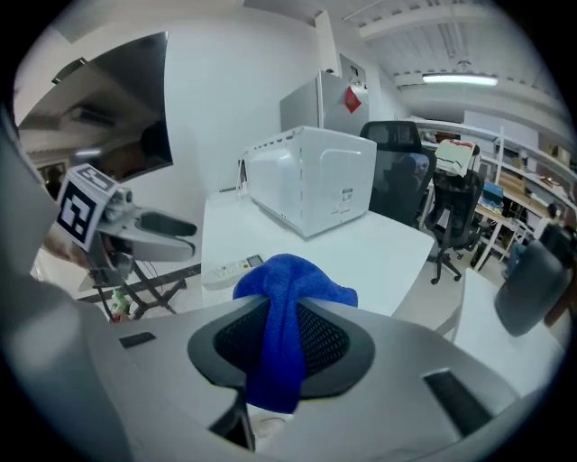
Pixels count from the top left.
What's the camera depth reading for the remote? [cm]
24.2

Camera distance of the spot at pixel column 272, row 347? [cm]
8.8

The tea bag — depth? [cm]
tea bag not found

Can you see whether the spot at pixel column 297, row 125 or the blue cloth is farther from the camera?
spot at pixel column 297, row 125

